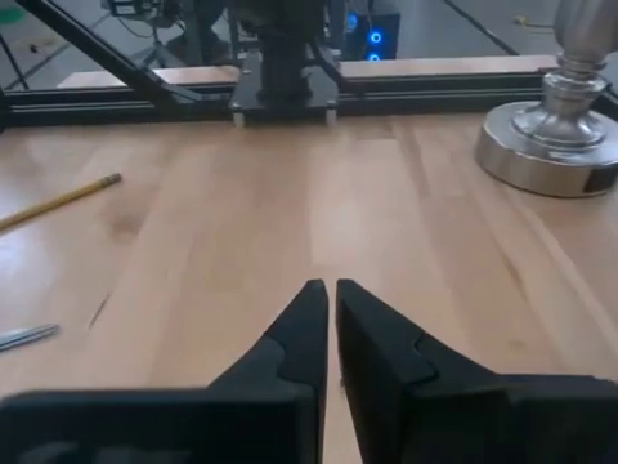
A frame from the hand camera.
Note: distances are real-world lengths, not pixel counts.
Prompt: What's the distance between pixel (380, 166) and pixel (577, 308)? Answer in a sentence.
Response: It's about 0.203 m.

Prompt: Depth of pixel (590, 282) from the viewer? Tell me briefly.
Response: Maybe 0.287 m.

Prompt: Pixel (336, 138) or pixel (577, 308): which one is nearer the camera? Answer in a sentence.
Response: The closer one is pixel (577, 308).

